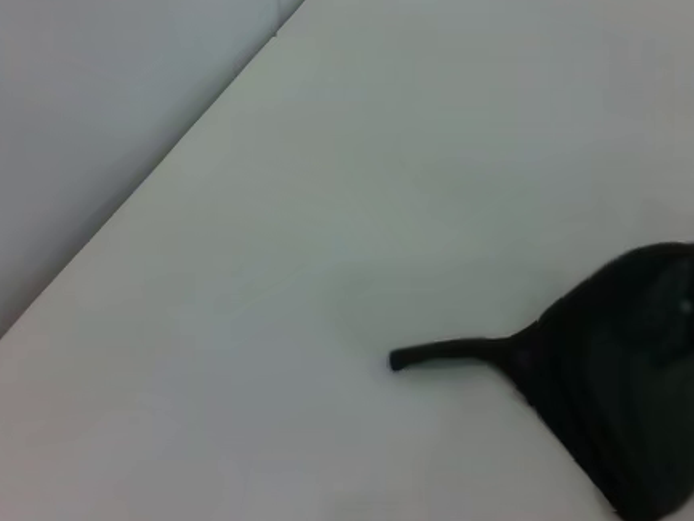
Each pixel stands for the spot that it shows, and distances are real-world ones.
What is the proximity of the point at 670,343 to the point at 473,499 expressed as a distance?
0.304 feet

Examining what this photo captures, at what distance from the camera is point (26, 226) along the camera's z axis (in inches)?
16.89

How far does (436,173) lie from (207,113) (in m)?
0.129

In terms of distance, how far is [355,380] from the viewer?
0.409 meters

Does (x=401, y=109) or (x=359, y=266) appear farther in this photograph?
(x=401, y=109)

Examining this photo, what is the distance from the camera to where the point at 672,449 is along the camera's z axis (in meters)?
0.365

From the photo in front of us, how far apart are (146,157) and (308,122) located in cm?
8.7

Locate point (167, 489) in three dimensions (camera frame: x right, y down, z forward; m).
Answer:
(-0.069, 0.088, 0.376)

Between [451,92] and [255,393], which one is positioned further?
[451,92]

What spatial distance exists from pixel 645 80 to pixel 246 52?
8.72 inches

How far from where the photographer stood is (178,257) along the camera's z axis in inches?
17.85

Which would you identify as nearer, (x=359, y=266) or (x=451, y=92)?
(x=359, y=266)

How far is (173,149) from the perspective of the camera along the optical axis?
502 millimetres

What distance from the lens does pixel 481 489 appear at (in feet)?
1.234

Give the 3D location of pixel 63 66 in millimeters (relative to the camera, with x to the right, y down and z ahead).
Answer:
(-120, -82, 409)

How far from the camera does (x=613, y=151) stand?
50.1cm

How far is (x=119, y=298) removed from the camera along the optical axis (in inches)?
17.23

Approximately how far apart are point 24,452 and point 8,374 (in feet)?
0.131

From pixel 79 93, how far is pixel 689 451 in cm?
28.9

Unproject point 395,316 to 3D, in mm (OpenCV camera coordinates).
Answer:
(21, 25, 431)

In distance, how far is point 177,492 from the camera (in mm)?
376

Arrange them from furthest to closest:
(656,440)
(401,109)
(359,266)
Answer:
(401,109), (359,266), (656,440)

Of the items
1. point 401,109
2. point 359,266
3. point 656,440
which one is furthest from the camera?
point 401,109
